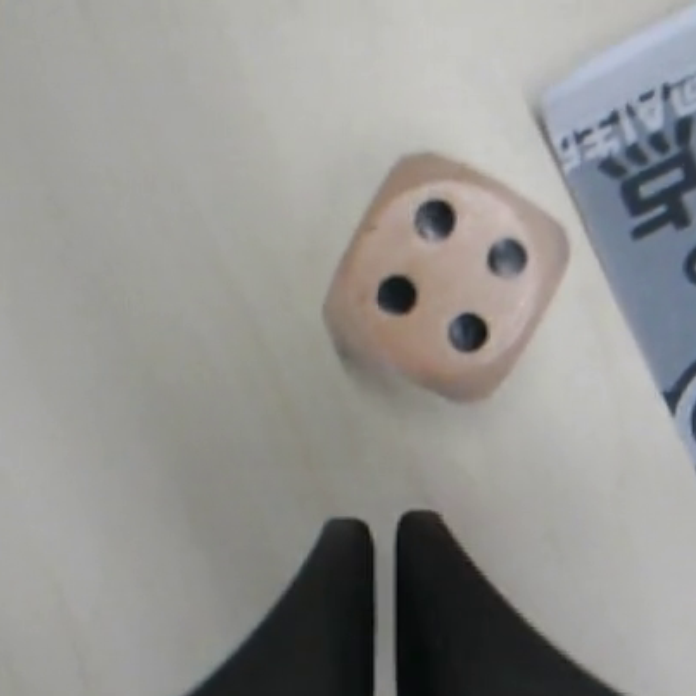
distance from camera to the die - 12 cm
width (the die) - 3 cm
